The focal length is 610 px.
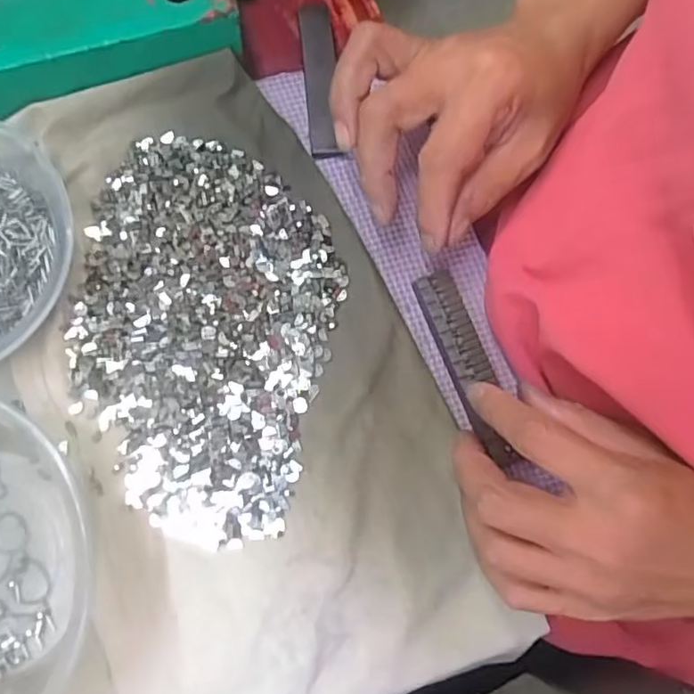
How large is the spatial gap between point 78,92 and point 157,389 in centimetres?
15.4

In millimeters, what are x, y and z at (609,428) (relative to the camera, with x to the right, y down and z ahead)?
(111, 35, 269)

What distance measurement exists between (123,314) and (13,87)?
0.119 m

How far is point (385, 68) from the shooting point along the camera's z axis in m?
0.272

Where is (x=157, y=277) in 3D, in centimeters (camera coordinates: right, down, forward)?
(-9.0, -3.3, 28.2)

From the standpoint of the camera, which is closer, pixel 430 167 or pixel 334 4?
pixel 430 167

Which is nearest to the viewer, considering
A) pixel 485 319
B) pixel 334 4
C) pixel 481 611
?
pixel 481 611

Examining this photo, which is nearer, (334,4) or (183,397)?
(183,397)

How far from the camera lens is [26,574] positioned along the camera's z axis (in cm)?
26.3

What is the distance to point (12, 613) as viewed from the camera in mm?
258

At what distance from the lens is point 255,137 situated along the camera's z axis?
1.033 ft

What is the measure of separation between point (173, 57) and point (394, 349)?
0.596ft

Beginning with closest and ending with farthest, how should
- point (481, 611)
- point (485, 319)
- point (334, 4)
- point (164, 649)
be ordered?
point (164, 649) → point (481, 611) → point (485, 319) → point (334, 4)

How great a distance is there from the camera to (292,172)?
1.044ft

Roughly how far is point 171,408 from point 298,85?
19.2 cm

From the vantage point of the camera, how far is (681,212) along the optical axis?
225mm

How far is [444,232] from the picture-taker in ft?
0.923

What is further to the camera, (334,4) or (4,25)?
(334,4)

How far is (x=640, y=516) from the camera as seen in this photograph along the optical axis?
0.746 feet

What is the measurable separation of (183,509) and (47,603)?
7.4cm

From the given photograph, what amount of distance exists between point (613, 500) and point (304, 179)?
20.7cm

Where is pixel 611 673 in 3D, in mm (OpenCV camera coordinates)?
(146, 181, 348)

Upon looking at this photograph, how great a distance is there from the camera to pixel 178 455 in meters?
0.269
